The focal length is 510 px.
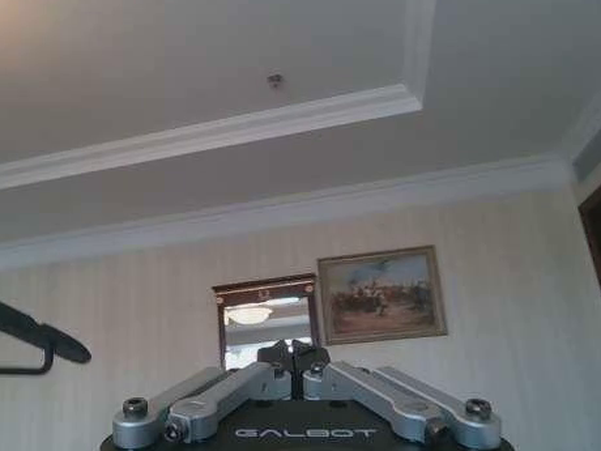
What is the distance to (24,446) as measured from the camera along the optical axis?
363.3cm

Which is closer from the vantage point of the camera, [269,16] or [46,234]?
[269,16]

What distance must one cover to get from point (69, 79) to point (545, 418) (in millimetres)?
3316

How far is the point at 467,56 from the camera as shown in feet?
8.050

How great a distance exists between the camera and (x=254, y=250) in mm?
3813

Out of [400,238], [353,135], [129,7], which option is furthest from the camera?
[400,238]

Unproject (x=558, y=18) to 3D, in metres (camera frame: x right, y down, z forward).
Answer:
(1.101, -0.885, 2.283)

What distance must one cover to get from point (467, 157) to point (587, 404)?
1.699 m

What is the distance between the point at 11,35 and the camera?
210.0 cm

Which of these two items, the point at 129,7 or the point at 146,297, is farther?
the point at 146,297

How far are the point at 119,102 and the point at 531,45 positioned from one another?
80.08 inches

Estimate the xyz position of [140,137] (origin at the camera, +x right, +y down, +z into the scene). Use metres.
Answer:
(-0.963, -0.525, 3.021)

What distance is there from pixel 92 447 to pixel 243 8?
122.08 inches

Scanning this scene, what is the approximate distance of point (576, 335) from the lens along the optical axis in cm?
330.1

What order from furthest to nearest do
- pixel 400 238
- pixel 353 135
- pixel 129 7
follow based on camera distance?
pixel 400 238, pixel 353 135, pixel 129 7

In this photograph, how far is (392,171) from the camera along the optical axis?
3.618 meters

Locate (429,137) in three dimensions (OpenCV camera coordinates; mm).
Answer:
(779, -533, 3201)

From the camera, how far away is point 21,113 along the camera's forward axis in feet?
8.634

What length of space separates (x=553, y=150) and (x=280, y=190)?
1874 mm

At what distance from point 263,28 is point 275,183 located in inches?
56.63

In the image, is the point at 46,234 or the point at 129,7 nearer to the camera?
the point at 129,7

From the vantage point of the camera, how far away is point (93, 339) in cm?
376.6

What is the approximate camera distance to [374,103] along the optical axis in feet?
9.435
